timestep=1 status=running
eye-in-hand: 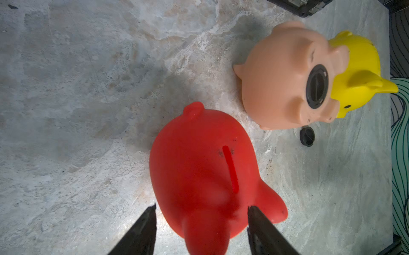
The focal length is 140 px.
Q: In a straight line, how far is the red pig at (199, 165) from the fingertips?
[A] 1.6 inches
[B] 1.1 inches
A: [B] 1.1 inches
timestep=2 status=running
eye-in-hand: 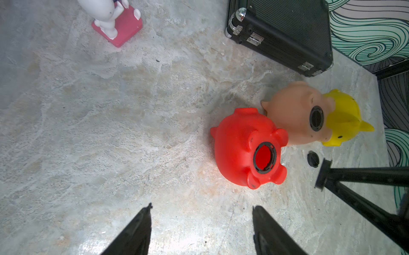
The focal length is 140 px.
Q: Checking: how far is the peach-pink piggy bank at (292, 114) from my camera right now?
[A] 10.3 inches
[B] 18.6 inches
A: [A] 10.3 inches
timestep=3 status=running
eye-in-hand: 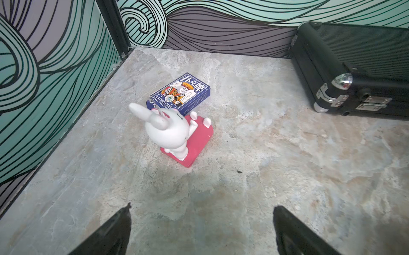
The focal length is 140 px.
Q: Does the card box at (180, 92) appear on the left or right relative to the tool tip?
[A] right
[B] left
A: [B] left
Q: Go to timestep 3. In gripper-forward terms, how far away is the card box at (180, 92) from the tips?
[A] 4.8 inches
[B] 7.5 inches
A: [B] 7.5 inches
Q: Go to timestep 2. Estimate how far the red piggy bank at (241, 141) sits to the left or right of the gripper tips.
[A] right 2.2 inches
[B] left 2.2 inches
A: [A] right 2.2 inches
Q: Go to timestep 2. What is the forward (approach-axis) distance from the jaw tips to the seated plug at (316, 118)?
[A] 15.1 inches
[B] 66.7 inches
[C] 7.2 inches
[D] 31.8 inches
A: [C] 7.2 inches
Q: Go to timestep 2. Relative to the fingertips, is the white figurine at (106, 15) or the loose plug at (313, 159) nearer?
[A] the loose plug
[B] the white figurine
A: [B] the white figurine
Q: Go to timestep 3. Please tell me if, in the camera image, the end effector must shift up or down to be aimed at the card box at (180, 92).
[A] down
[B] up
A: [B] up
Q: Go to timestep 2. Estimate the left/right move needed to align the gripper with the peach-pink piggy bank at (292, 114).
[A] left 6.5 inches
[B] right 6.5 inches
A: [B] right 6.5 inches
